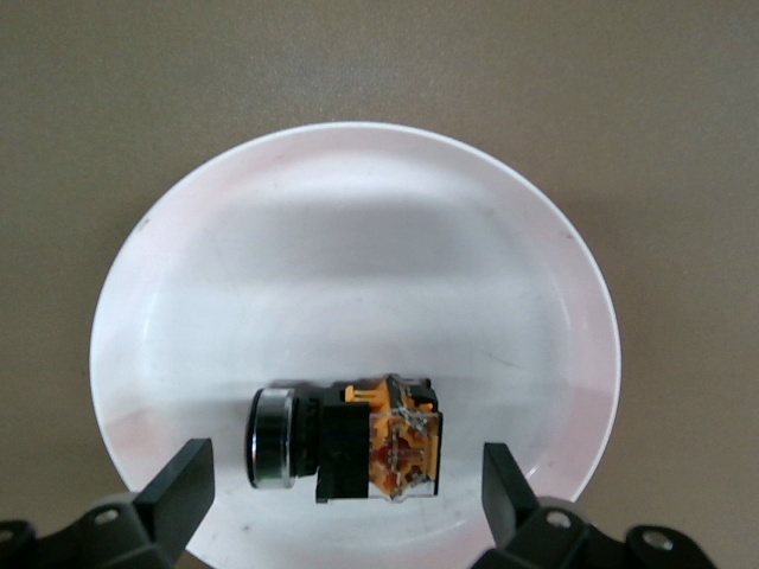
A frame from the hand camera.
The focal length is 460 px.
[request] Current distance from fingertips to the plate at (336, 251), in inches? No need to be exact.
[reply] 3
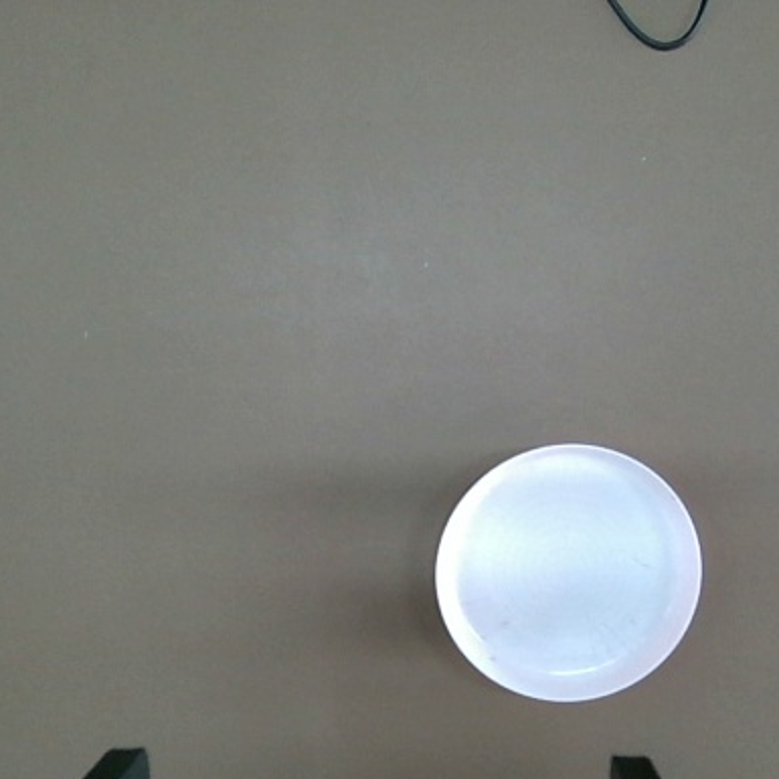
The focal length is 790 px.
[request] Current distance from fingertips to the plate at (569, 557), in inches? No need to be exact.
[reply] 16
